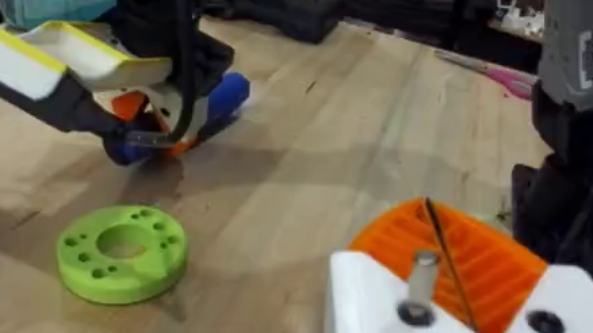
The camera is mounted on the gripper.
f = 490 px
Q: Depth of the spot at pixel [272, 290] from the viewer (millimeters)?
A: 361 mm.
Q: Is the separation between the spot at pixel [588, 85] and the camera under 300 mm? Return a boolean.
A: False
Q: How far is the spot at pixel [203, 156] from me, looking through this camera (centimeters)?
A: 50 cm.
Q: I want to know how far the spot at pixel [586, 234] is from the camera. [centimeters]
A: 43 cm.
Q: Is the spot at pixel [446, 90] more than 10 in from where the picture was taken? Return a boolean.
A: True
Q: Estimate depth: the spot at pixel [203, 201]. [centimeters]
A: 44 cm.
